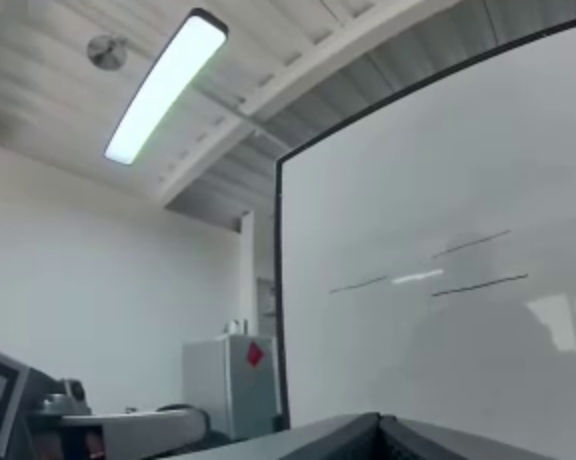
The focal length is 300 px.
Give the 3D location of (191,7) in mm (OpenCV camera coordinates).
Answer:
(-634, -1285, 1630)

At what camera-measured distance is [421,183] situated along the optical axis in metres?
0.50

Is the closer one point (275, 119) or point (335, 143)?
point (335, 143)

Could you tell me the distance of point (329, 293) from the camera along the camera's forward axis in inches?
22.49

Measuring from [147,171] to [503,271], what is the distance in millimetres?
3200

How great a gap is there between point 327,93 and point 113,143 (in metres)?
1.50

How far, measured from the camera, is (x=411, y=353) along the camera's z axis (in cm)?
41.7

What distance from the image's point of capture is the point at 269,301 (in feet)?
11.15

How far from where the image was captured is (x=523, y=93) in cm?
40.3

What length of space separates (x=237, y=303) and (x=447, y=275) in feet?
10.49

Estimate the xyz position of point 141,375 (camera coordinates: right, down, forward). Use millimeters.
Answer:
(-1351, 1219, 2524)

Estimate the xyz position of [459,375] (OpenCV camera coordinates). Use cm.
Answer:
(23.5, 21.0, 35.3)

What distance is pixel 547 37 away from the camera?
392mm

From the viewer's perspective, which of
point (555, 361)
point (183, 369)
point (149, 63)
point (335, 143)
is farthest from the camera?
point (183, 369)

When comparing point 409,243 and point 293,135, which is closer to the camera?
point 409,243

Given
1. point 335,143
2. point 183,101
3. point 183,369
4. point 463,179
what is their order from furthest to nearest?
point 183,369 → point 183,101 → point 335,143 → point 463,179

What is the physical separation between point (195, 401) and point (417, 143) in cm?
282.7

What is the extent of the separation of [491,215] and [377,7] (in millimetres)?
1749

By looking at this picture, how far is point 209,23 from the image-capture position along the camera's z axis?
130.9cm

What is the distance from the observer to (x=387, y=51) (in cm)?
181.2

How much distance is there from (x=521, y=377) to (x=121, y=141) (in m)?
2.32

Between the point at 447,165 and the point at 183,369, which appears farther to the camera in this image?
the point at 183,369

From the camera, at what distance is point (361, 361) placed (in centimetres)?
47.7
